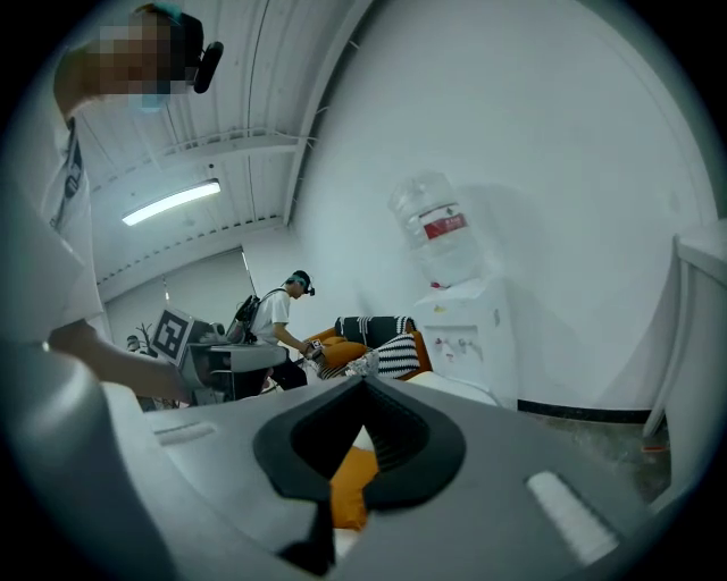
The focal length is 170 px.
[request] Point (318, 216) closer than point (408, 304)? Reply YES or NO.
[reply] NO
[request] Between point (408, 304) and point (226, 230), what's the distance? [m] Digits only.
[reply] 3.51
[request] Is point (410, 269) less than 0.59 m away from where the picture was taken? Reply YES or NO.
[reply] NO
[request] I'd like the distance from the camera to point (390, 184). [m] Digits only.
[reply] 0.99
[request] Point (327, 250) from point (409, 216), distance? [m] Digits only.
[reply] 1.63
